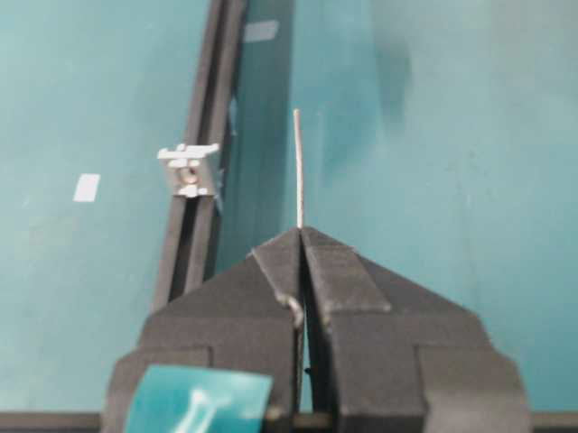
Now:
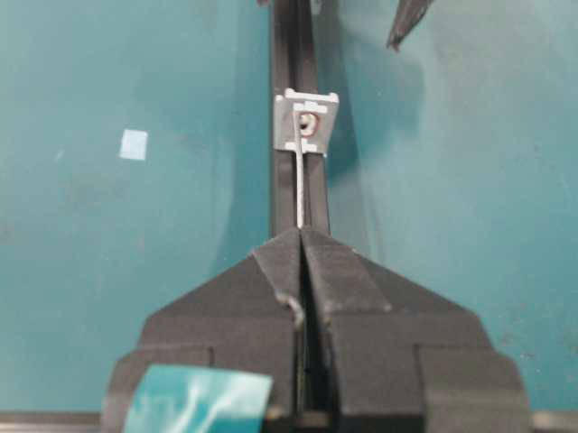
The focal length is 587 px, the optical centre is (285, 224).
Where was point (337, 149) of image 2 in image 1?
[267, 173]
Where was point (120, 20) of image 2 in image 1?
[90, 68]
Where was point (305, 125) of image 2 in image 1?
[193, 173]
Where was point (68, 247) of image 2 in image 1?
[24, 284]
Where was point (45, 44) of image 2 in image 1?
[25, 101]
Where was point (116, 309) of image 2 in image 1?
[55, 337]
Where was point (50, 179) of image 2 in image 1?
[16, 225]
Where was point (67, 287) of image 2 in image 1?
[20, 319]
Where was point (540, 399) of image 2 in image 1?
hidden
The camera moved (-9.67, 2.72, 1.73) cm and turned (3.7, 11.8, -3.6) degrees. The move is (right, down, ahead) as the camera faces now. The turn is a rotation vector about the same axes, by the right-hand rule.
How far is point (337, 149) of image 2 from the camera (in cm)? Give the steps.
Same point in image 1: (267, 173)
Lens distortion: small
With the camera's turn undone = (267, 173) rotated by (-3.7, -11.8, 3.6) degrees = (146, 205)
Shift in x = 146 − 337 = -191 px
Pixels from centre = 146 − 285 = -139 px
Depth = (focal length × move right − pixels from centre × move ahead) / shift = (587 × (-9.67) − (-139) × 1.73) / (-191) = (-5676.29 − (-240.47)) / (-191) = -5435.82 / (-191) = 28.5 cm
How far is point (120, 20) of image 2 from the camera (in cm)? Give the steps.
Same point in image 1: (90, 68)
Lens distortion: small
With the camera's turn undone = (90, 68) rotated by (-3.7, -11.8, 3.6) degrees = (-41, 79)
Shift in x = -41 − 120 = -161 px
Pixels from centre = -41 − 285 = -326 px
Depth = (focal length × move right − pixels from centre × move ahead) / shift = (587 × (-9.67) − (-326) × 1.73) / (-161) = (-5676.29 − (-563.98)) / (-161) = -5112.31 / (-161) = 31.8 cm
